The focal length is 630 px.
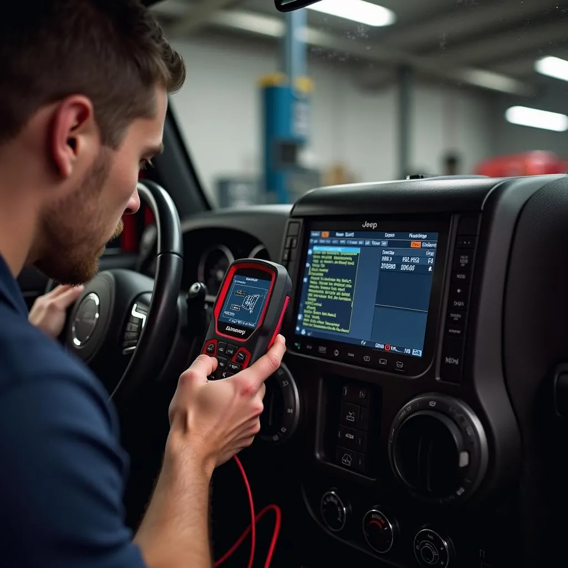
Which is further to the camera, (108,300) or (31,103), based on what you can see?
(108,300)

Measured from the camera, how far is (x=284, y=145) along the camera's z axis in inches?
185

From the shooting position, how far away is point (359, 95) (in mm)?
10312

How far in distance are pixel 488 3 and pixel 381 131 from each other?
9658 mm

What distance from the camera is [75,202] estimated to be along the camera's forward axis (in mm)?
763

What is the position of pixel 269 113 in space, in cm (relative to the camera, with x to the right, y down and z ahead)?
(-12, -146, 539)

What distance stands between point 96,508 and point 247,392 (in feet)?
1.27

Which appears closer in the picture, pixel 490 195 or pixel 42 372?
pixel 42 372

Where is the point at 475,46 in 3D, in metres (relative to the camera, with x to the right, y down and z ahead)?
(0.61, -0.75, 1.99)

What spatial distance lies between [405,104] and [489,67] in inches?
282

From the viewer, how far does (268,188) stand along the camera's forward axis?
566 centimetres

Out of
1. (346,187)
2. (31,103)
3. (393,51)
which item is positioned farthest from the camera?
(393,51)

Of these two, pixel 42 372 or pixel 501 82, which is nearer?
pixel 42 372

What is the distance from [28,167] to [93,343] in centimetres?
69

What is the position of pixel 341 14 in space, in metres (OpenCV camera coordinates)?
(0.13, -0.63, 1.46)

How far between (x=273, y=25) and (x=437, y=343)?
27.4 ft

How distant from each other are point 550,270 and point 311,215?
452mm

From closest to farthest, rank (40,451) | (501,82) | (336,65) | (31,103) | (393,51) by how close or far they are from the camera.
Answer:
(40,451) → (31,103) → (336,65) → (501,82) → (393,51)

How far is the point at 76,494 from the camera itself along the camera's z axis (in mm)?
545

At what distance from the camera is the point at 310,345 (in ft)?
3.79

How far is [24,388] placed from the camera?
54 cm

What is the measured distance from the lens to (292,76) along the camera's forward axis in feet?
17.2

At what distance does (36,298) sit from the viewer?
5.62ft
